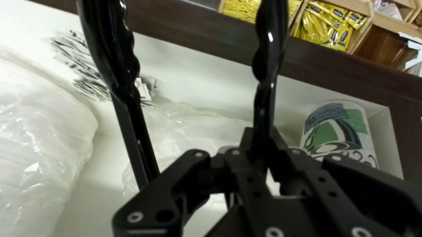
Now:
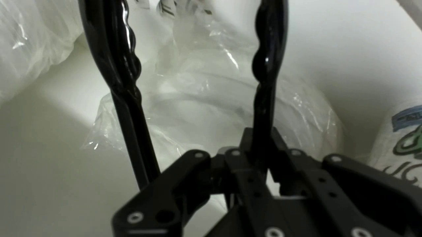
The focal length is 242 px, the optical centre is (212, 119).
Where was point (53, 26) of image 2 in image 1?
[76, 147]
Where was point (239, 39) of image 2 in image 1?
[188, 109]
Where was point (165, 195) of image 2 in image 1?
on the gripper
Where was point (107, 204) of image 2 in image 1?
out of view
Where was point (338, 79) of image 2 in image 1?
hidden
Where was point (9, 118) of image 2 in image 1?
[72, 206]
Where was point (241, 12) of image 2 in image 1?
[180, 95]
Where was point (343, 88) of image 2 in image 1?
hidden
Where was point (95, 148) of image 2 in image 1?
hidden
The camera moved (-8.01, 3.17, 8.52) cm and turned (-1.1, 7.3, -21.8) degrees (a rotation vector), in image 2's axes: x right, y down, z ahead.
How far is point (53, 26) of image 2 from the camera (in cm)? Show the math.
In image 1: (76, 147)
Lens distortion: small
Without the rotation = (76, 147) rotated by (1.1, -7.3, 21.8) degrees = (33, 81)
Disparity in y = 81 − 26 = 55 px
Pixels from centre = 81 − 119 = -38 px
Depth = (focal length × move down − pixels from centre × move ahead) ÷ disparity = (242 × 3.17 − (-38) × 8.52) ÷ 55 = (767.14 − (-323.76)) ÷ 55 = 1090.9 ÷ 55 = 19.8 cm
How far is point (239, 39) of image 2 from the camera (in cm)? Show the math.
In image 1: (188, 109)
Lens distortion: small
Without the rotation = (188, 109) rotated by (1.1, -7.3, 21.8) degrees = (163, 90)
Disparity in x = 163 − 239 = -76 px
Pixels from centre = 163 − 212 = -49 px
Depth = (focal length × move right − pixels from centre × move ahead) ÷ disparity = (242 × (-8.01) − (-49) × 8.52) ÷ (-76) = (-1938.42 − (-417.48)) ÷ (-76) = -1520.94 ÷ (-76) = 20.0 cm
